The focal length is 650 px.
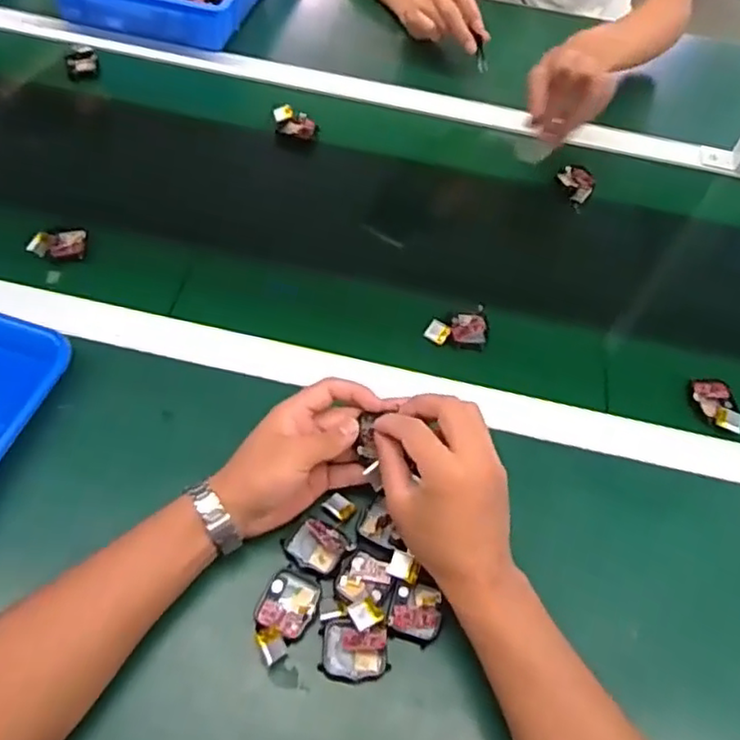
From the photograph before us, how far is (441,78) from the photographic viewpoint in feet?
3.04

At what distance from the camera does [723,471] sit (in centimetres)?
55.1

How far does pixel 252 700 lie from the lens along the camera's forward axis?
1.407ft

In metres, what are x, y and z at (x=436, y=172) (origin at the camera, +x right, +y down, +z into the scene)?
(0.130, -0.384, 1.271)

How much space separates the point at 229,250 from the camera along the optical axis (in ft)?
2.67

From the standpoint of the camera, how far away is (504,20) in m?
1.09

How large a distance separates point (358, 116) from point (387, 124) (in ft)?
0.18

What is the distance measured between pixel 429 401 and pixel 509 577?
12.5cm

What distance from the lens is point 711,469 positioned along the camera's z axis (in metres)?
0.55

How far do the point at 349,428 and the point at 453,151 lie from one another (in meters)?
0.91

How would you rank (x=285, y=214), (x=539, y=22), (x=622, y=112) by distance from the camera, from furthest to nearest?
(x=539, y=22), (x=622, y=112), (x=285, y=214)

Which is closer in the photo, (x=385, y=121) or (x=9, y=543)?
(x=9, y=543)

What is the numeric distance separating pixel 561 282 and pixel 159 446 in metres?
0.96

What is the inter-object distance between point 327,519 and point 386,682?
11.9cm

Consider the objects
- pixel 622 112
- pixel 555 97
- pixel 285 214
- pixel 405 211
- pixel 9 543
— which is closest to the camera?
pixel 9 543

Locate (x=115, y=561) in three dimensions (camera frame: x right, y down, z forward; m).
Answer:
(-0.163, 0.123, 0.418)

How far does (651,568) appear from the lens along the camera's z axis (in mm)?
549

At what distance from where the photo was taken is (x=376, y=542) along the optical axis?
0.49m

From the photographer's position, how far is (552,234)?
129.0 centimetres

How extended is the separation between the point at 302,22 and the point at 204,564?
0.87 metres

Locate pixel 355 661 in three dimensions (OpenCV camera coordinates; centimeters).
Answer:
(-1.0, 19.8, 44.4)

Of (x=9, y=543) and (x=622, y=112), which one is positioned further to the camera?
(x=622, y=112)

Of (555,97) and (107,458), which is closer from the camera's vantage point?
(107,458)
